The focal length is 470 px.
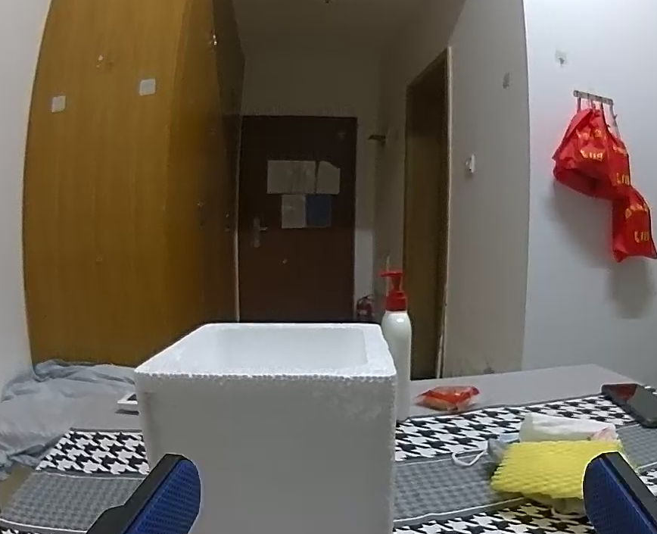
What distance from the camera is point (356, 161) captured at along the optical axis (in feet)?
13.576

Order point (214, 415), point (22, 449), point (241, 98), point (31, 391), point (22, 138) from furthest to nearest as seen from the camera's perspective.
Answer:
point (241, 98)
point (22, 138)
point (31, 391)
point (22, 449)
point (214, 415)

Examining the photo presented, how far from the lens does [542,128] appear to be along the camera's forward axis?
5.047 feet

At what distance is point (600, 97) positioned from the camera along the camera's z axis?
1555mm

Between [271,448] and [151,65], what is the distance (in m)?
1.592

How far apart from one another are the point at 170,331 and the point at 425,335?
1.904 metres

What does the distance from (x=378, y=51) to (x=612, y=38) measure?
8.157 feet

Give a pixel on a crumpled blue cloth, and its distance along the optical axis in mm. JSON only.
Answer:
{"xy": [32, 415], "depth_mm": 1134}

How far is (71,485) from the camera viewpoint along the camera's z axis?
40.7cm

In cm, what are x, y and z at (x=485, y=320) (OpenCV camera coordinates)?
(67.3, 22.3, 191.6)

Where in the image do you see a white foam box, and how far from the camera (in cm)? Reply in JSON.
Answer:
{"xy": [274, 445], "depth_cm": 28.1}

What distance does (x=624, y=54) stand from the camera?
5.103 feet

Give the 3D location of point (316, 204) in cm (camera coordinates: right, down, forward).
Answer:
(-11.6, -55.8, 412.8)

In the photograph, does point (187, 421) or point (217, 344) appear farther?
point (217, 344)

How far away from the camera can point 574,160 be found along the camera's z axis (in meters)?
1.447

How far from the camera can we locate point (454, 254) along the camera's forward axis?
228.6 cm

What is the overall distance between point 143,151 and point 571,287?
1632 mm

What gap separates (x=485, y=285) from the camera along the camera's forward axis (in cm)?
192.4

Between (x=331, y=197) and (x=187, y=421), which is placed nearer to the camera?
(x=187, y=421)

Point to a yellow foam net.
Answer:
(550,464)
